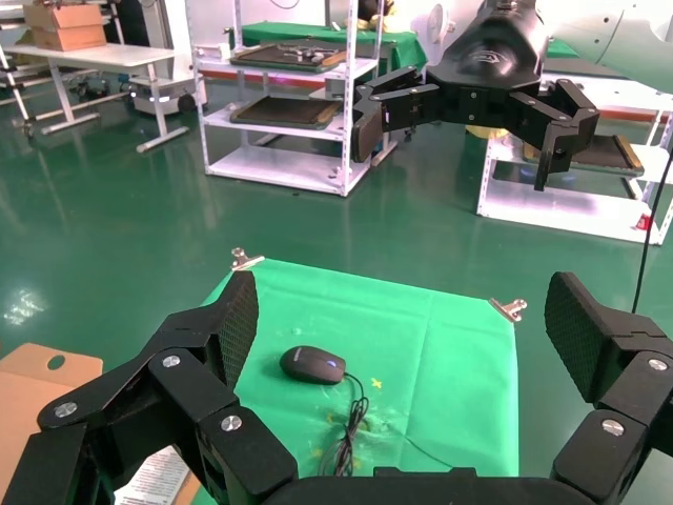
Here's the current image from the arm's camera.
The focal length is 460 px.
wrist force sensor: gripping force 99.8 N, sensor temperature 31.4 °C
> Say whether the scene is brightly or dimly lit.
Brightly lit.
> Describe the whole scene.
A black gripper with two open jaws reaches over a green cloth where a dark computer mouse lies with its cable bundled. Behind it, another black gripper on a white robot arm hangs over a glossy green floor. White shelves holding dark trays or mats and a table with a cardboard box stand in the background.
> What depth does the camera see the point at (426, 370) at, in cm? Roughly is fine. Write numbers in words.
seventy-two centimetres
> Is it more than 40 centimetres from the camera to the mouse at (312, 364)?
yes
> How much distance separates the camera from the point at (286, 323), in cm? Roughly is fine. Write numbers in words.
eighty centimetres
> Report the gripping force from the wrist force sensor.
99.8 N
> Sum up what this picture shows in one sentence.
A robot gripper is positioned over a wired computer mouse on a green cloth, in a room with white shelving and a second robot arm.
